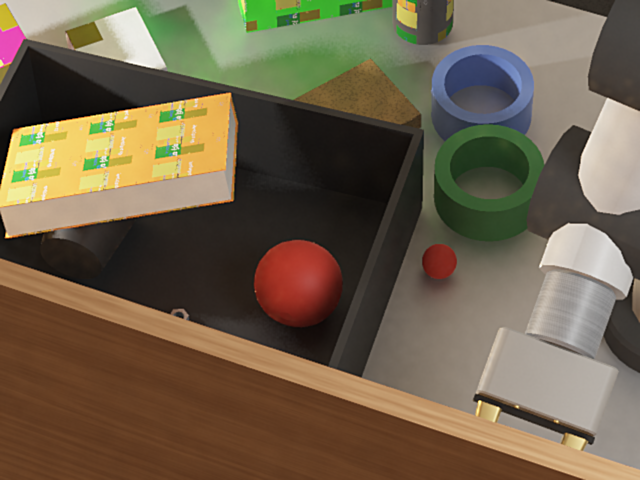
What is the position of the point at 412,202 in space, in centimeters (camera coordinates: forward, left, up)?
(223.7, -8.7, 3.5)

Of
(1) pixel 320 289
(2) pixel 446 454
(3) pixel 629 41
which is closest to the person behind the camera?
(2) pixel 446 454

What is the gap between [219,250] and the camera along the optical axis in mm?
2273

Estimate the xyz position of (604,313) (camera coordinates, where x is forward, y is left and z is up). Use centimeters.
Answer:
(191.1, -22.9, -5.9)

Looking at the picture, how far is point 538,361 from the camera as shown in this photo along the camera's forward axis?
1901 millimetres

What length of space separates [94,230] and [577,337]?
0.522 m

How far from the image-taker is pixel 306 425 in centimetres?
166.1

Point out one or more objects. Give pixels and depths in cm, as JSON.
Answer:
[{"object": "book", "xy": [120, 165], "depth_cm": 213.6}]

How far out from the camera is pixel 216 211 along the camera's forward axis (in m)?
2.301

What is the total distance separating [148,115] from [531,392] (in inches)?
20.11

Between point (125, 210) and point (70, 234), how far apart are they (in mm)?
98

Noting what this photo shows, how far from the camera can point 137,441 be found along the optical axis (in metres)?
1.781

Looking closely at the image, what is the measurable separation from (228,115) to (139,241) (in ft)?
0.589

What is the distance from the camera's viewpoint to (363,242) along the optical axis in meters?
2.275

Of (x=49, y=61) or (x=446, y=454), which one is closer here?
(x=446, y=454)

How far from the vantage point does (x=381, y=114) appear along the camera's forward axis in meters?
2.343

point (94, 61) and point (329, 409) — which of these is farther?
point (94, 61)

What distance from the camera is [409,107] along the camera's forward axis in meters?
2.347
